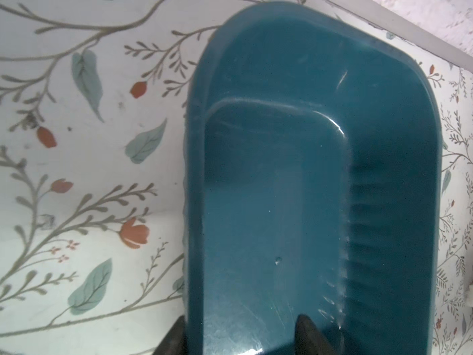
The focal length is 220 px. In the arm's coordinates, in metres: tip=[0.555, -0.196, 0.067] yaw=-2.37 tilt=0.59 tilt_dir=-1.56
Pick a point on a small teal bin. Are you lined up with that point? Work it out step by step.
Small teal bin: at (313, 141)
Spot straight below the gripper: (214, 281)
Gap right in the image: about 0.077 m
Gap up in the image: about 0.087 m
Image right, in the arm's axes = (cos(yaw), sin(yaw)) = (cos(-2.37), sin(-2.37)) = (-0.717, -0.697)
Image up, in the arm's axes = (-sin(yaw), cos(yaw)) = (0.697, -0.717)
Move = gap right * image right + gap up * image up = 0.077 * (-0.717, -0.697) + 0.087 * (0.697, -0.717) = (0.005, -0.116) m
Goal = tip + move = (0.555, -0.196) + (0.005, -0.116) = (0.560, -0.312) m
Distance to move = sqrt(0.005^2 + (-0.116)^2) = 0.116 m
Lined up (within 0.02 m)? 0.116 >= 0.02, so no
